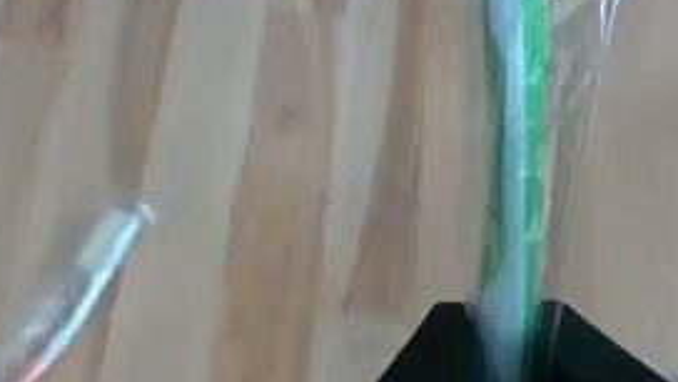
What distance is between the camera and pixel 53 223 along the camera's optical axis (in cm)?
38.2

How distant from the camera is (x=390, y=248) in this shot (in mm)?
378

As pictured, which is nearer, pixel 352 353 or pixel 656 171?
pixel 352 353

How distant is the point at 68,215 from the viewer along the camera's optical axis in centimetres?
38.4

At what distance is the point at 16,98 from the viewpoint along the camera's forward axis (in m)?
0.412

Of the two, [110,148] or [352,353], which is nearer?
[352,353]

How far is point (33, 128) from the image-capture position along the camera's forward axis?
0.405 meters

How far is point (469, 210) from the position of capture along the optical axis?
387 millimetres

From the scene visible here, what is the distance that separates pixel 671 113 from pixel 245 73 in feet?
0.728

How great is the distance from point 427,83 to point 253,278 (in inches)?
5.33

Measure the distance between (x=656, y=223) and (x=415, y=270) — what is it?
4.82 inches

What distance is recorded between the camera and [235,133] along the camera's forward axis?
405mm

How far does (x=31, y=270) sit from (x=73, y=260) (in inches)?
0.70

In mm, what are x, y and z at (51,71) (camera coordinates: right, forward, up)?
(-139, 419, 58)

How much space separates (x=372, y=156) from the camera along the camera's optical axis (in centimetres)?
40.1

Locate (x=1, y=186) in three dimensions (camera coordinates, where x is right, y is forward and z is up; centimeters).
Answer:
(-15.2, 39.1, 0.2)
